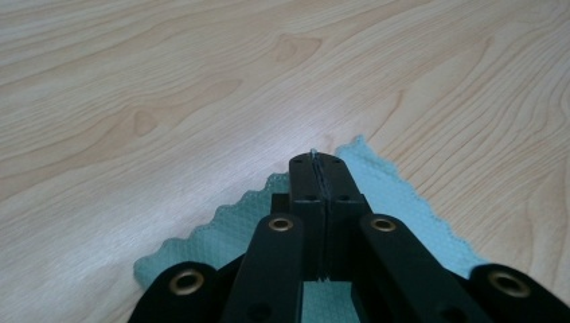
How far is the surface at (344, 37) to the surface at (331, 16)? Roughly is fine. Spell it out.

Two centimetres

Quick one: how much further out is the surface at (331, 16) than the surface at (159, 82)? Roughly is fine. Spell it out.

Five centimetres

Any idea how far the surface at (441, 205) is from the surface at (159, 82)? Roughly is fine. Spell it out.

Seventeen centimetres

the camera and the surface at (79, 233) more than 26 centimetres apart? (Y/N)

N

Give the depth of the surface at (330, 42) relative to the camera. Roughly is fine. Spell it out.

Twenty centimetres

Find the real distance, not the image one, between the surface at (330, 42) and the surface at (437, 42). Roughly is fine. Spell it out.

Nine centimetres

